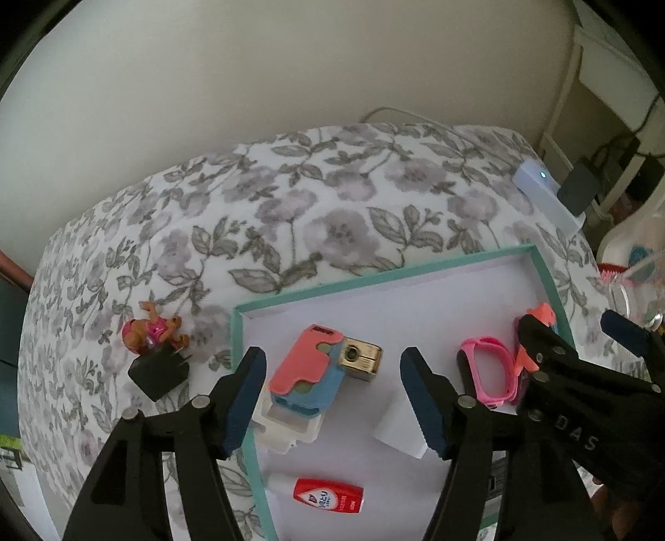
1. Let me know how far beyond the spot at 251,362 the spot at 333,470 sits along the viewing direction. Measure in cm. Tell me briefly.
Around 6.6 cm deeper.
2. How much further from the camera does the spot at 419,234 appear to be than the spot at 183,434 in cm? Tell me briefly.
Close to 18.3 cm.
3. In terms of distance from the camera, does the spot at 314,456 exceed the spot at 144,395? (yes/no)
No
